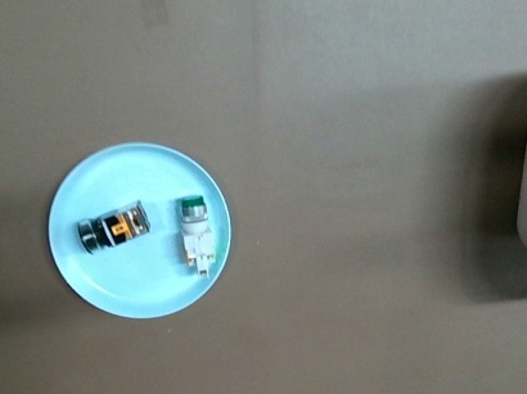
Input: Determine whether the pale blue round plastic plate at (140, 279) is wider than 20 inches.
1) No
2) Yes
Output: 1
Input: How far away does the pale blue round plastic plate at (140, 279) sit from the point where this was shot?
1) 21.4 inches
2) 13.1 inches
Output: 1
